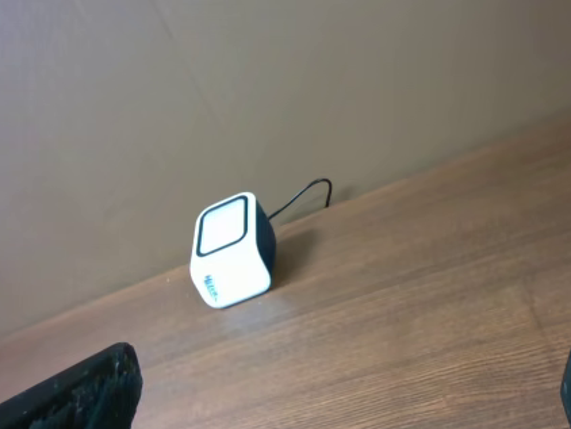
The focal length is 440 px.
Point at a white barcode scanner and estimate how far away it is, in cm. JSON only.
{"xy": [234, 233], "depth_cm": 52.2}
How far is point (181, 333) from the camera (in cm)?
51.8
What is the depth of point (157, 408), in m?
0.416
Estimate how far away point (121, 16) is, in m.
0.558
